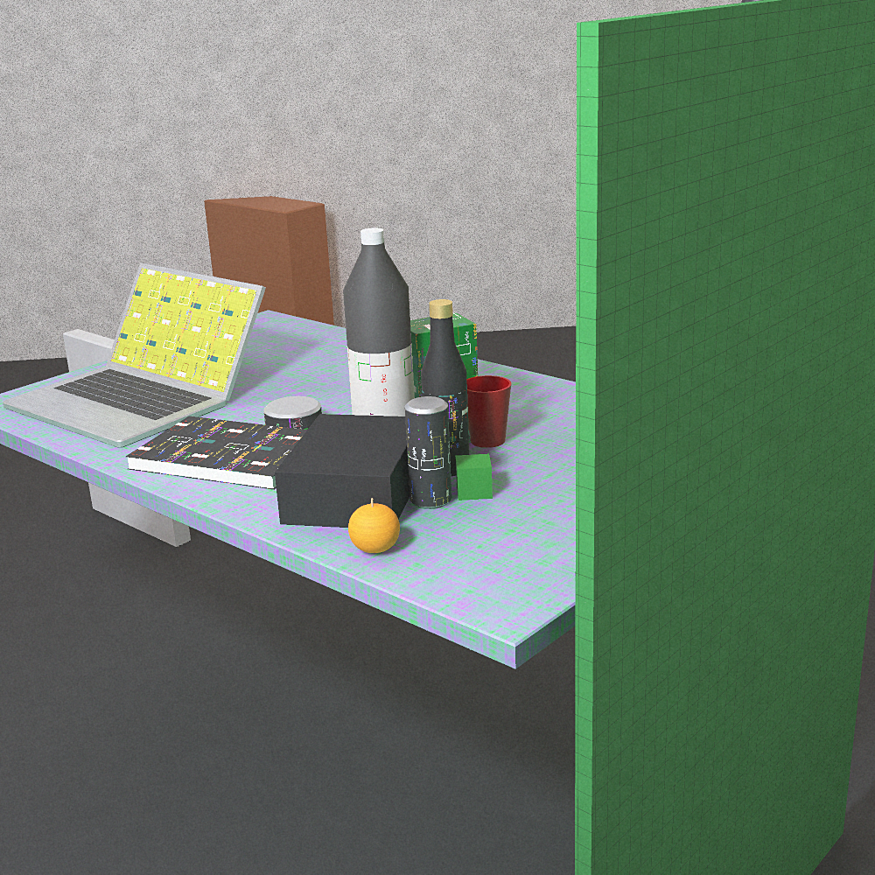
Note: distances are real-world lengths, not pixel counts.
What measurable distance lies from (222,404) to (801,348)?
36.16 inches

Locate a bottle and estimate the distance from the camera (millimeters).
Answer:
[378, 332], 1545 millimeters

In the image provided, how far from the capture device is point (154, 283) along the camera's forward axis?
199.5 cm

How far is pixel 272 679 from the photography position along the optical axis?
7.468 ft

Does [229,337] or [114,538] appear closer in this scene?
[229,337]

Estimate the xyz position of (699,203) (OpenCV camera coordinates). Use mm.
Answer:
(235, -210, 1050)

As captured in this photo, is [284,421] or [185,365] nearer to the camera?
[284,421]

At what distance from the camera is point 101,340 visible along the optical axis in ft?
9.09

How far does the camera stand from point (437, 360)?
1.50 metres

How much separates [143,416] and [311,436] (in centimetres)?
38.7

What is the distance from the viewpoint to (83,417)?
1.79 metres

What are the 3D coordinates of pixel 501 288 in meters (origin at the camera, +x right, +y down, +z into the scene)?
(0.234, -0.543, 4.255)

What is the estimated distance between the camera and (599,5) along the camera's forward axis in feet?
12.83

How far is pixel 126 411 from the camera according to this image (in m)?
1.80

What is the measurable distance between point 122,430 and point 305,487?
1.464 ft

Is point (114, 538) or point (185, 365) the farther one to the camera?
point (114, 538)

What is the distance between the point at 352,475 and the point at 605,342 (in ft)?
1.63

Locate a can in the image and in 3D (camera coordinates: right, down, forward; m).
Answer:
(292, 412), at (-0.211, -0.036, 1.705)

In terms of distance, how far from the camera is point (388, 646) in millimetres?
2368
